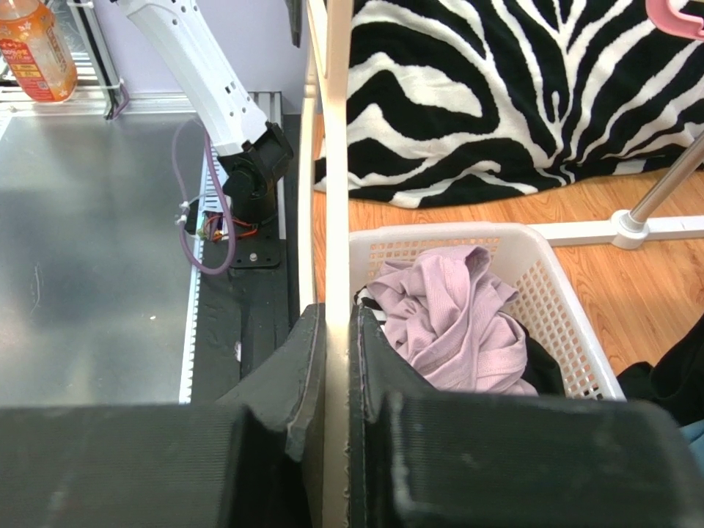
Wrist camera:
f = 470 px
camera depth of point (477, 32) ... 26.2 inches
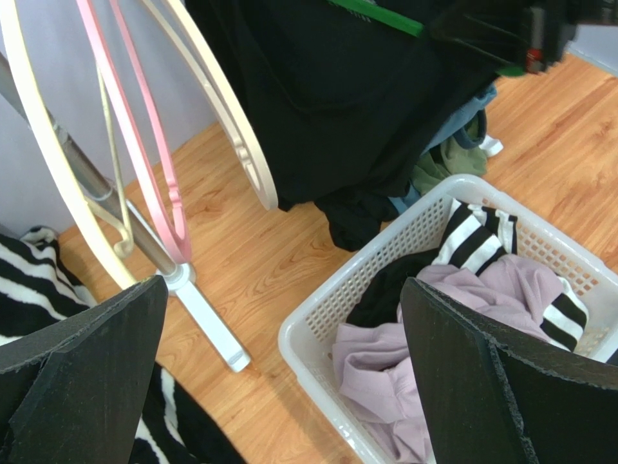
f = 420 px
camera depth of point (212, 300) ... 25.3 inches
